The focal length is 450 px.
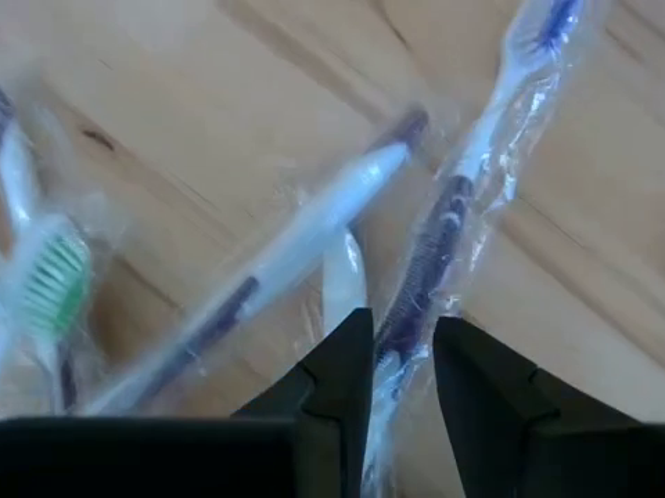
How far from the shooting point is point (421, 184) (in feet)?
0.415

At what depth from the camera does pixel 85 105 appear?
13.8 centimetres

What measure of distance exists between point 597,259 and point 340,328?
7.9 cm

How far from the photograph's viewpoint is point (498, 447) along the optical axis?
0.067 meters

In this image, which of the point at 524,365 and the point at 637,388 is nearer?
the point at 524,365

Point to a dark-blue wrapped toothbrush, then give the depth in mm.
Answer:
(452,220), 125 mm

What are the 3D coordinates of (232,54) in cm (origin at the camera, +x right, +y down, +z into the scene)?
(-2.9, -5.7, 13.3)

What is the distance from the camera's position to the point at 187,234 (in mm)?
135

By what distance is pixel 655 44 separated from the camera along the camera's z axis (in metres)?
0.120

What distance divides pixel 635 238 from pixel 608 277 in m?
0.013

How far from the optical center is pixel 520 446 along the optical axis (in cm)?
6.0

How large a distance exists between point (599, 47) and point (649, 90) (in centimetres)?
1.8

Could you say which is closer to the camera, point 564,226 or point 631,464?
point 631,464

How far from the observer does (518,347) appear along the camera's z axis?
0.403 ft

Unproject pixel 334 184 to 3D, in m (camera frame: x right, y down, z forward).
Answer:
(0.001, -0.018, 0.129)

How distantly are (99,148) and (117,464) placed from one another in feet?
0.404

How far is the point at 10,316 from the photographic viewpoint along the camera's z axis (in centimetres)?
13.5

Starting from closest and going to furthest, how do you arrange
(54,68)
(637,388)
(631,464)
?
(631,464), (637,388), (54,68)
